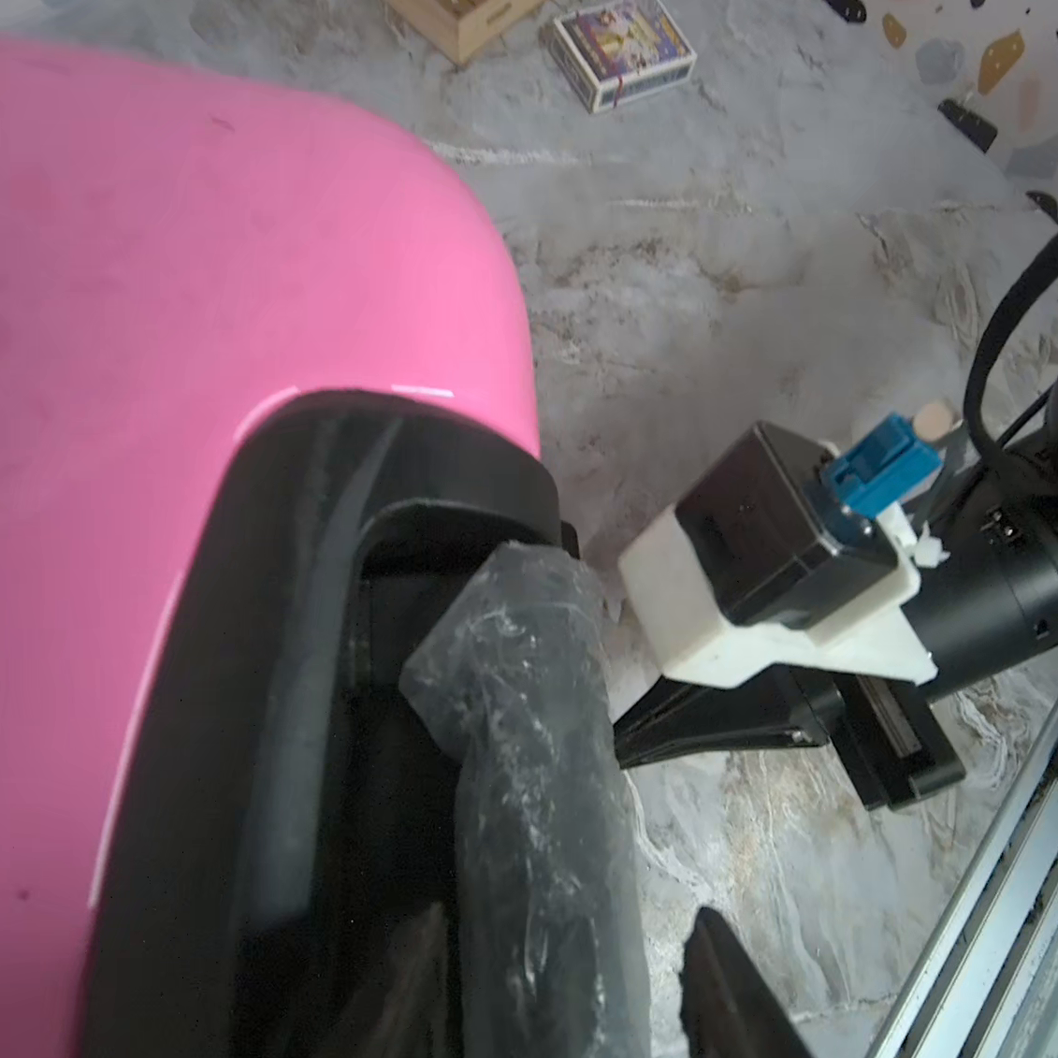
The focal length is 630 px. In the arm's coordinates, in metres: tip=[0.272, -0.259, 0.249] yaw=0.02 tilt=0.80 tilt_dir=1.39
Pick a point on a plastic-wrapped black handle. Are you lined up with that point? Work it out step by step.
Plastic-wrapped black handle: at (534, 727)
Spot straight below the gripper: (569, 935)
Offset right in the image ~ -0.007 m
Offset up in the image ~ 0.028 m
Image right, in the arm's axes = (cos(yaw), sin(yaw)) = (cos(0.02), sin(0.02)) = (1.000, 0.020)
Image up, in the arm's axes = (-sin(yaw), cos(yaw)) = (-0.020, 1.000)
Move = offset right * image right + offset up * image up = -0.007 * (1.000, 0.020) + 0.028 * (-0.020, 1.000) = (-0.008, 0.028) m
Goal = tip + move = (0.272, -0.259) + (-0.008, 0.028) = (0.264, -0.231) m
Distance to move = sqrt((-0.008)**2 + 0.028**2) = 0.029 m
Lined up (within 0.02 m)? 0.029 >= 0.02, so no
